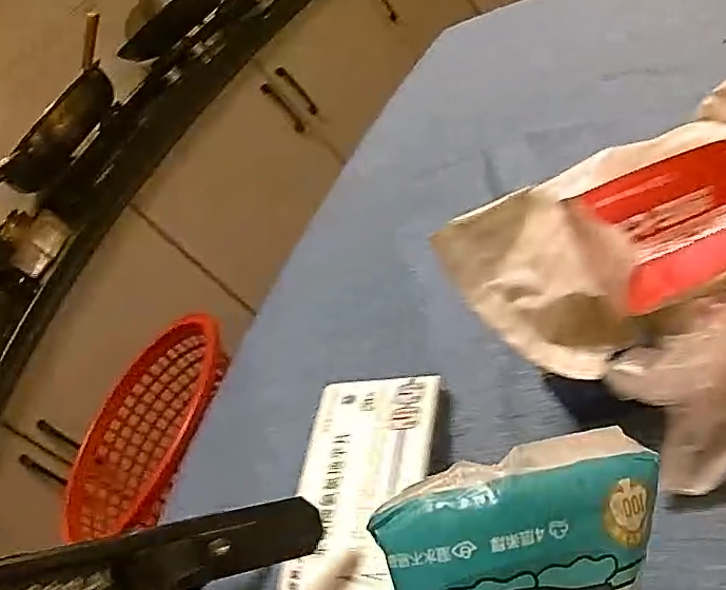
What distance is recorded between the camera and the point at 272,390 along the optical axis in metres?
0.368

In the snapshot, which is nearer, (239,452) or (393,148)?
(239,452)

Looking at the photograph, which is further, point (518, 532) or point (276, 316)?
point (276, 316)

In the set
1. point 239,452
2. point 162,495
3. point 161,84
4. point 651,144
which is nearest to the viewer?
point 651,144

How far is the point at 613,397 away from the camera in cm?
20.8

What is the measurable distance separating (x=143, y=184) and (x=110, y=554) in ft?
3.170

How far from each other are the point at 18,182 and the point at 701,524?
1312mm

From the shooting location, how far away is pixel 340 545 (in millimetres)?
215

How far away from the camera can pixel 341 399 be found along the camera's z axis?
0.272m

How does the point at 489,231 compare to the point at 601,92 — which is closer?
the point at 489,231

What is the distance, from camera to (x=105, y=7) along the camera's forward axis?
1.526 meters

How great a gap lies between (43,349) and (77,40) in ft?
3.207

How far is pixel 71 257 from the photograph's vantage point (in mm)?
924

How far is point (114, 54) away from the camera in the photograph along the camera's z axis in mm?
1545

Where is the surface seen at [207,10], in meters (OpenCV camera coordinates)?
(-0.389, -0.671, 1.382)

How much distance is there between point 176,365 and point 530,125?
34.9cm

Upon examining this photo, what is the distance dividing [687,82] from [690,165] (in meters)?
0.197

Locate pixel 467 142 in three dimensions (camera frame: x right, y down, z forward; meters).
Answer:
(0.064, -0.103, 0.424)

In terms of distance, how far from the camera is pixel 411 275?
0.354m

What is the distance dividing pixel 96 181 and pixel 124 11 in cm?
72.0

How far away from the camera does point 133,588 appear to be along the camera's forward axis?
0.145 meters

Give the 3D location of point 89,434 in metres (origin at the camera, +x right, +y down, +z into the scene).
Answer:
(-0.248, 0.106, 0.532)

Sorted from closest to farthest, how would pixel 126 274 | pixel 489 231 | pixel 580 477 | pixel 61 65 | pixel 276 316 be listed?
1. pixel 580 477
2. pixel 489 231
3. pixel 276 316
4. pixel 126 274
5. pixel 61 65
